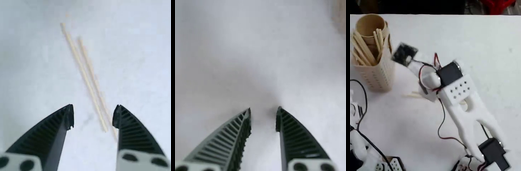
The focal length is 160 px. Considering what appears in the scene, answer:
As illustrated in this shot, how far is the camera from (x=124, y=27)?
25.9 cm

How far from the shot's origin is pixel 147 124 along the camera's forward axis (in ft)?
0.935

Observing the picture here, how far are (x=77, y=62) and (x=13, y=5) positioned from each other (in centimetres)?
12.4

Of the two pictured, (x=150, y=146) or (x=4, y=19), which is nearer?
(x=150, y=146)

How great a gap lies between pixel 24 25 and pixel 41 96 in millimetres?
110

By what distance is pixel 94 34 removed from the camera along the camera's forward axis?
0.831ft

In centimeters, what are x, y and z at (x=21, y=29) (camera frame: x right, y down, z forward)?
(-9.5, -8.3, 23.7)

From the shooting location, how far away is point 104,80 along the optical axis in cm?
26.4

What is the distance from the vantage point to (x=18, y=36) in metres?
0.237

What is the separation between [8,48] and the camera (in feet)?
0.777

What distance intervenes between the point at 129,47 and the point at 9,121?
225 millimetres

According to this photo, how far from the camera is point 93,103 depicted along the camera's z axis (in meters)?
0.267

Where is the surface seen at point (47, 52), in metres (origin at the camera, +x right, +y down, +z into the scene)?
(-0.059, -0.051, 0.246)

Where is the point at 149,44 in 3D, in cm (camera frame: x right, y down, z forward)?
(10.5, -6.7, 26.8)

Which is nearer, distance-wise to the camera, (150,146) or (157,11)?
(150,146)

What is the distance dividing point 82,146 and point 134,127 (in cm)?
19.3

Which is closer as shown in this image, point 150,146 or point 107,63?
point 150,146

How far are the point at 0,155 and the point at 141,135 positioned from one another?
2.97 inches

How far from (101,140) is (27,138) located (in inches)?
8.10

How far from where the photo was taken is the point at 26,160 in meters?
0.075

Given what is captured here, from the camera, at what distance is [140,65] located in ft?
0.885
